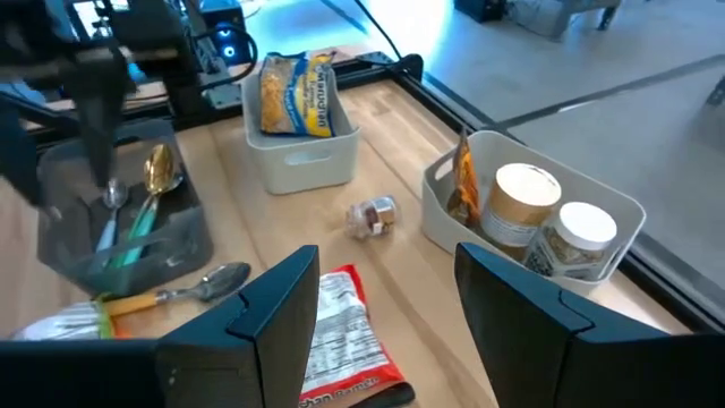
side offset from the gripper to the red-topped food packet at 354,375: Left by 16 mm.
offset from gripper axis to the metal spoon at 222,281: Left by 151 mm; down by 151 mm.
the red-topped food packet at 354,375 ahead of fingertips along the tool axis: 135 mm.
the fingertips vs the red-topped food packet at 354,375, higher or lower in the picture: Higher.
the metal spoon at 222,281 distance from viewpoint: 373 mm.
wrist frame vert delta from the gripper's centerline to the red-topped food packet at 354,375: Down by 182 mm.
